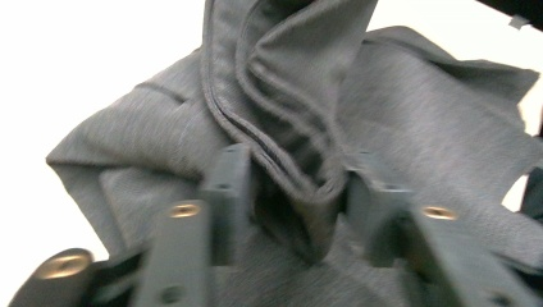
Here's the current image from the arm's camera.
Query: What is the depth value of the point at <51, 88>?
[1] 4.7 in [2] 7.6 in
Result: 2
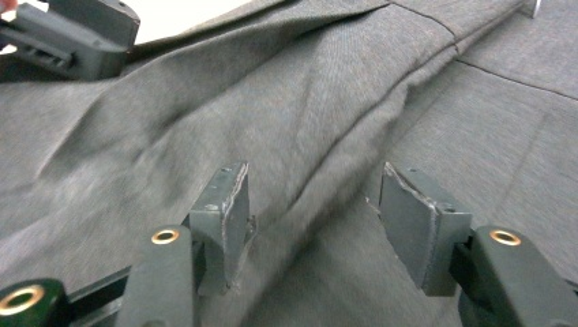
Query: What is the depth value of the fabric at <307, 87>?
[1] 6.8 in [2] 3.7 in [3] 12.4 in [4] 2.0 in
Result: 1
